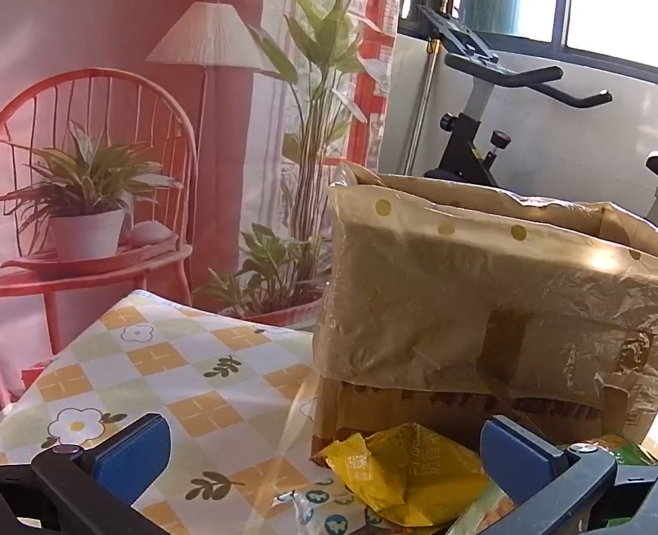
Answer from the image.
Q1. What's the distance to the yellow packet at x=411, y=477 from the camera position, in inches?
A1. ~11.4 in

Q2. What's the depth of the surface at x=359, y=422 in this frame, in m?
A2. ~0.364 m

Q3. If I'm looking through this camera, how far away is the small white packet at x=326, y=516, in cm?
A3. ~30.6 cm

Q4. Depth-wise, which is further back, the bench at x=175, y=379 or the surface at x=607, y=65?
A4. the surface at x=607, y=65

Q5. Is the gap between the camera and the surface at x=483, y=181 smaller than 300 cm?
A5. yes

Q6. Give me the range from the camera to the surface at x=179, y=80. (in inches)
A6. ~31.6 in

